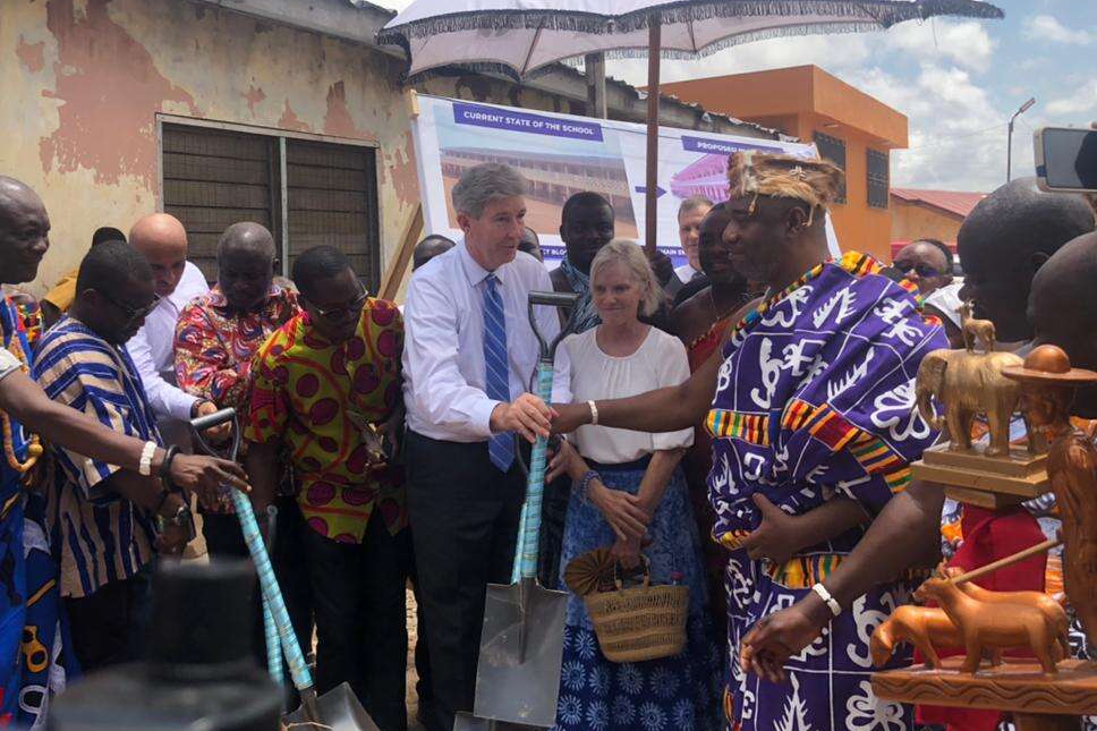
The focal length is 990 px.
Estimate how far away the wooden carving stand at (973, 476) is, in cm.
125.1
